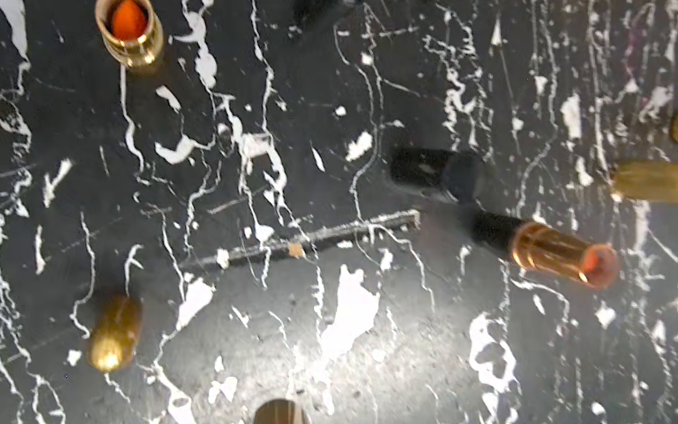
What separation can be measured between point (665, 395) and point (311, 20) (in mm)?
283

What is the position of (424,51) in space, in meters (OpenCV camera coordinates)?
(0.037, -0.068, 0.223)

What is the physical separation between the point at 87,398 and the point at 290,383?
90 mm

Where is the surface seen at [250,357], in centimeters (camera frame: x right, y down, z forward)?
(-4.2, 6.3, 21.6)

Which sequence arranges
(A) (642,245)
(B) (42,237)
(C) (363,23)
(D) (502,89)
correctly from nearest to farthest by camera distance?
(B) (42,237) → (C) (363,23) → (D) (502,89) → (A) (642,245)

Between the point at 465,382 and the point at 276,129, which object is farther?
the point at 465,382

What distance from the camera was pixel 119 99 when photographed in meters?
0.186

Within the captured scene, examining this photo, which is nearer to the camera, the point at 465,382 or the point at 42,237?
the point at 42,237

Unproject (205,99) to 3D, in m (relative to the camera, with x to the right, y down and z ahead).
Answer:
(-0.057, -0.044, 0.196)

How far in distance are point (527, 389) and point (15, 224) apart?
260 mm

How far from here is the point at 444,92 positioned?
0.229 m

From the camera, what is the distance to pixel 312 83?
209 mm

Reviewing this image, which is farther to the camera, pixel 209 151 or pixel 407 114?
pixel 407 114

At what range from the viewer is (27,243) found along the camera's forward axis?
0.181 m

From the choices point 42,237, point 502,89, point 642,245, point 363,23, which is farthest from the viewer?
point 642,245

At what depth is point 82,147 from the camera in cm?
18.3

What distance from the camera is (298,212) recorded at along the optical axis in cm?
21.4

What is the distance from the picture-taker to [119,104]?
0.186m

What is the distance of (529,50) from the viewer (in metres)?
0.240

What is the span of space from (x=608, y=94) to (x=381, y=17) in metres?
0.126

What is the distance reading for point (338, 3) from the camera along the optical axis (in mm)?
166

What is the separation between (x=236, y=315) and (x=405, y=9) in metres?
0.149

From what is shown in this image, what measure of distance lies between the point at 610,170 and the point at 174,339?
23.3 cm
